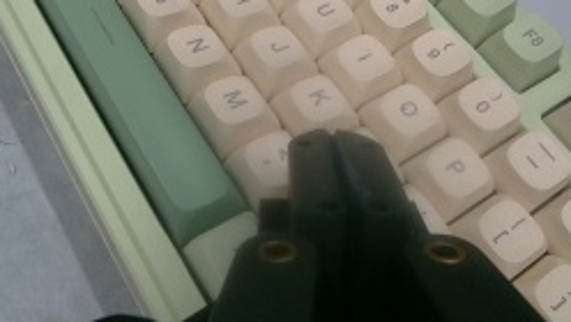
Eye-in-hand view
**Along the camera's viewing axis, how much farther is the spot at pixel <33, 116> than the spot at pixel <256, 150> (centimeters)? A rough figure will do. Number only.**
3

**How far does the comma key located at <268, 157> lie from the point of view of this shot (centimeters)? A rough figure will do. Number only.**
12

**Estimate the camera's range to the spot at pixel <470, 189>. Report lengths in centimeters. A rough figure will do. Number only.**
12

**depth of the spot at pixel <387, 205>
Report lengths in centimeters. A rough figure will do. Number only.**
8

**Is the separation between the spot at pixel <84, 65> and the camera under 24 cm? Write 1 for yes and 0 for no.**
1

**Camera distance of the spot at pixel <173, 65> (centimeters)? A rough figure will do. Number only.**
13

